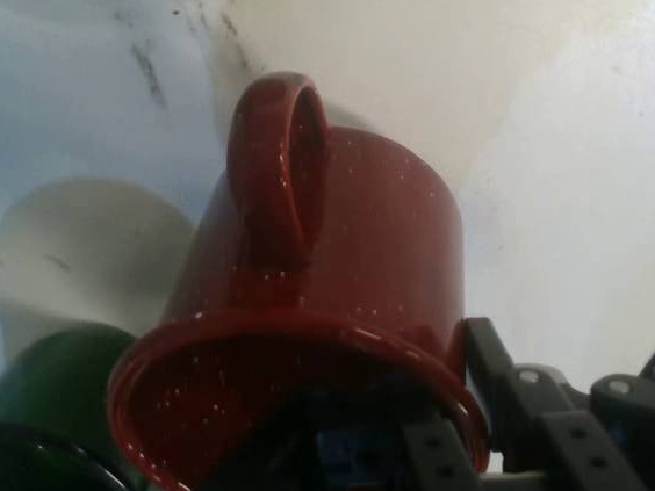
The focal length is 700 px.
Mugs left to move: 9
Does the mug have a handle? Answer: Yes, the mug has a handle.
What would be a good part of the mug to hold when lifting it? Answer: Its looped handle.
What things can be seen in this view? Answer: There is a red mug, a dark green rounded object, and part of a black gripper on a pale surface.
what depth is the spot at [86, 194] at
Use cm. Answer: 26.9 cm
What's the depth to the red mug near [354, 233]? Use cm. Answer: 15.7 cm
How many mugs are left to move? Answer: There are 9 mugs left to move.
Note to self: check how much farther the spot at [132, 225] is from the camera than the point near [40, 430]. Use cm. Answer: 5.7 cm
